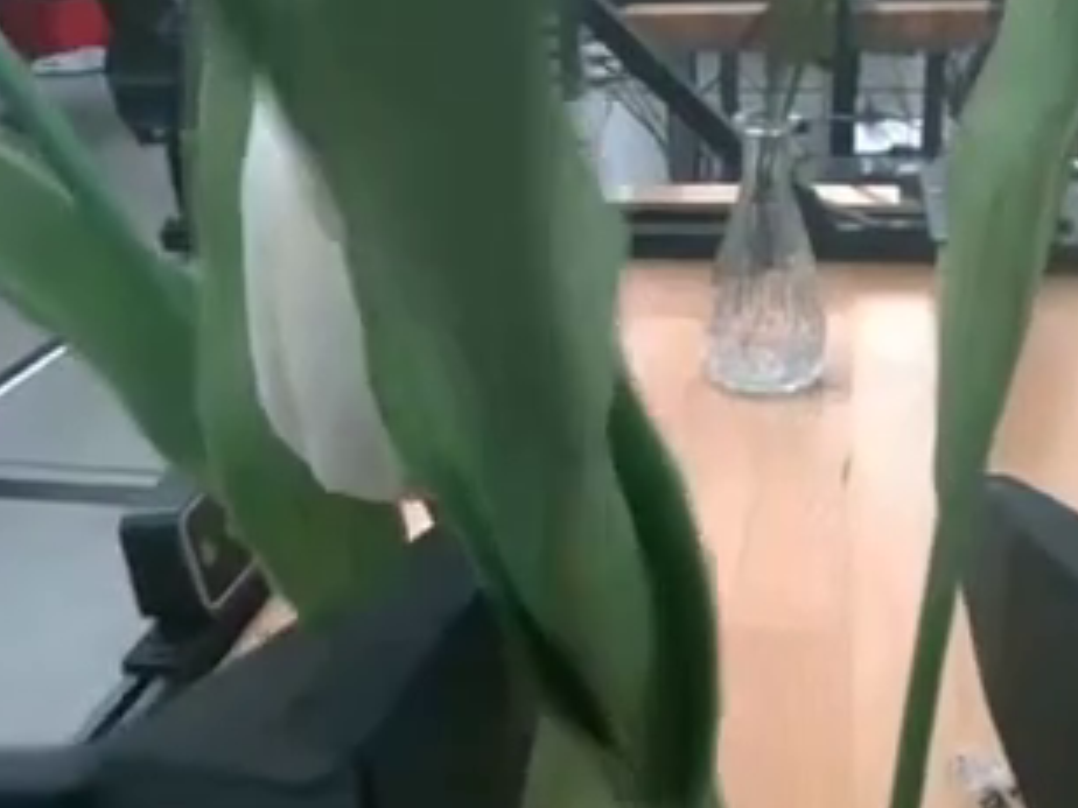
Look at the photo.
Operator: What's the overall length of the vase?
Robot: 5 in
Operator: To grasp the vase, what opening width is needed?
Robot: 2 in
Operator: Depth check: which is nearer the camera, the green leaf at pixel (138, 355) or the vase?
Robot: The green leaf
